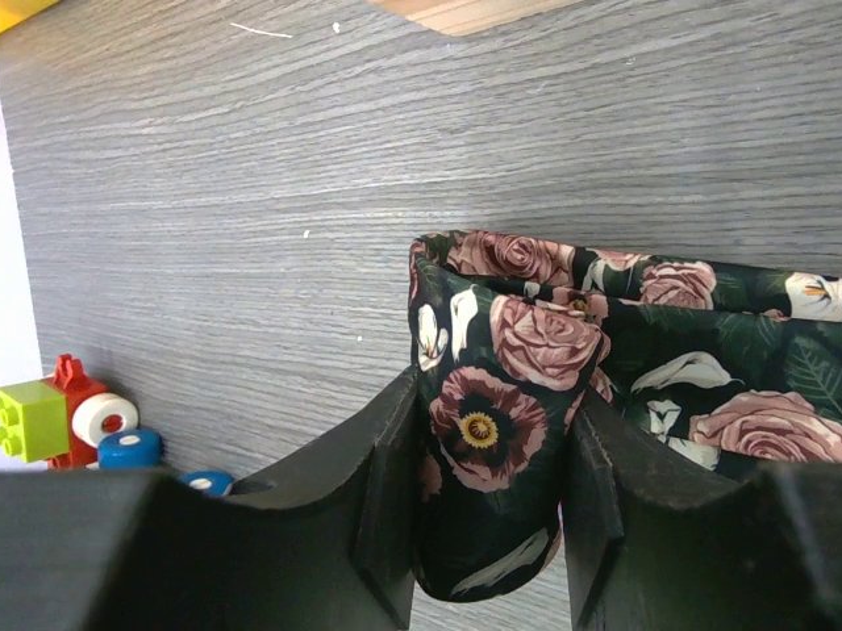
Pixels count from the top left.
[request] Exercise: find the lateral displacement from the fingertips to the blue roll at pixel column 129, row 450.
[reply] Seen from the wrist camera, the blue roll at pixel column 129, row 450 is offset from the fingertips by 183 millimetres left.
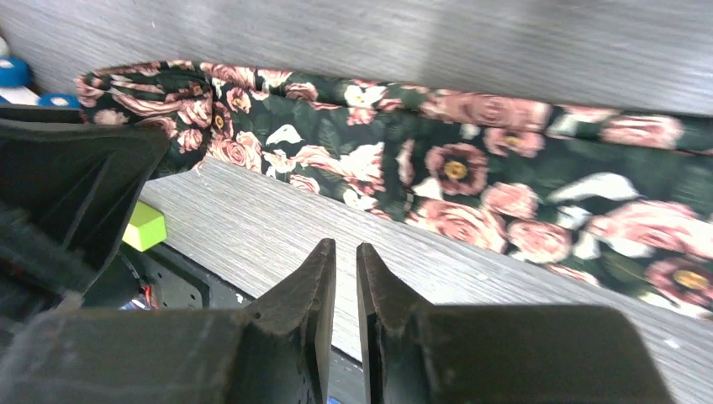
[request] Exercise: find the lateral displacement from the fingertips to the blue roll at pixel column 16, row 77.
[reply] Seen from the wrist camera, the blue roll at pixel column 16, row 77 is offset from the fingertips by 255 millimetres left.
